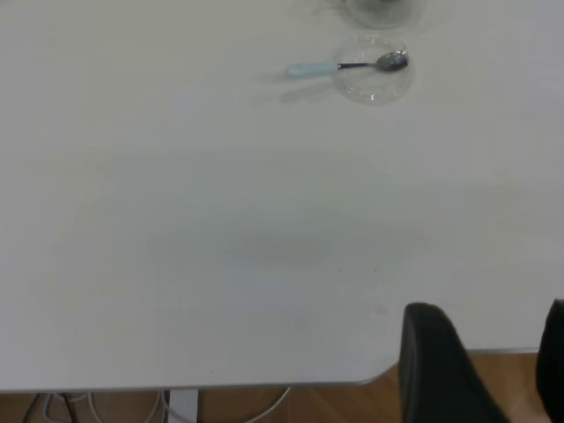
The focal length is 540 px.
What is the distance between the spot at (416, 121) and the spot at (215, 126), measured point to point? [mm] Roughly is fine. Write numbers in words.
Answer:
two hundred six millimetres
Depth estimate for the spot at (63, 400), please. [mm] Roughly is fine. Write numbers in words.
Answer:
one thousand one hundred eleven millimetres
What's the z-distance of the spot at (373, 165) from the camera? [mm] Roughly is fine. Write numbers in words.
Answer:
five hundred thirty-four millimetres
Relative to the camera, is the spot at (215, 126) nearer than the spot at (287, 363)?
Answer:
no
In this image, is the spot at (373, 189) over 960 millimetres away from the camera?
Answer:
no
